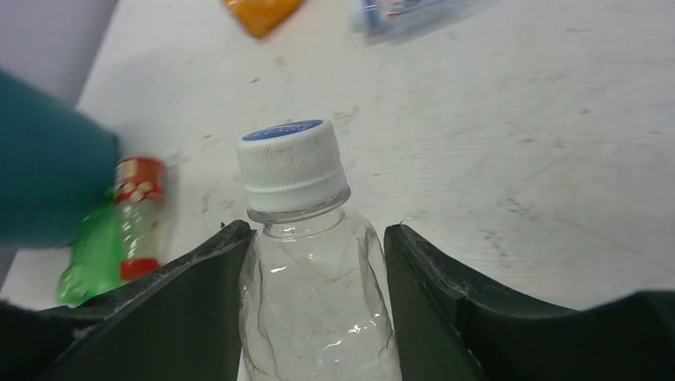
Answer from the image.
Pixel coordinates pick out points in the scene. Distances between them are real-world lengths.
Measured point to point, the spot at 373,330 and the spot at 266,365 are 4 cm apart.
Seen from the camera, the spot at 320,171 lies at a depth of 11 cm.
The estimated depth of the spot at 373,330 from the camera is 12 cm.
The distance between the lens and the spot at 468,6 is 35 cm.
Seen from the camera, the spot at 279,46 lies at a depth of 47 cm.
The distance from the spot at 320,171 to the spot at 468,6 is 32 cm.
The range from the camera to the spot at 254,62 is 48 cm.
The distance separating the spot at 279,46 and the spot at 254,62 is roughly 4 cm.
